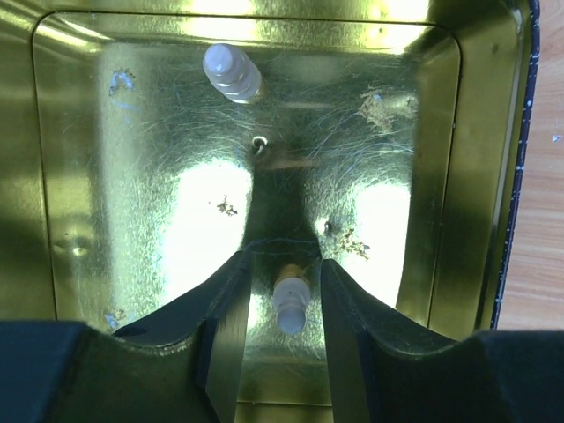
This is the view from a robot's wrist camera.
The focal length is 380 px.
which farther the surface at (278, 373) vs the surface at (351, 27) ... surface at (278, 373)
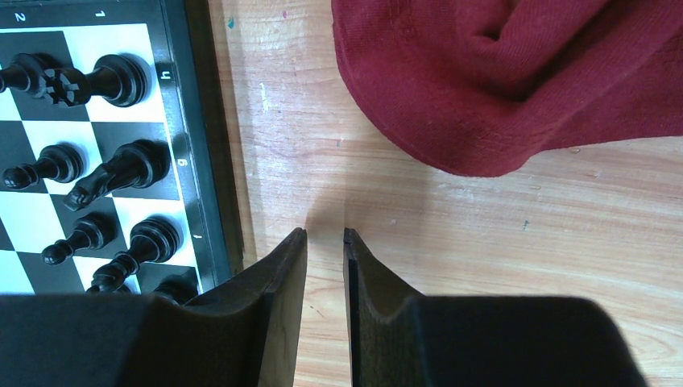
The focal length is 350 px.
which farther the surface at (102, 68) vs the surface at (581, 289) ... surface at (581, 289)
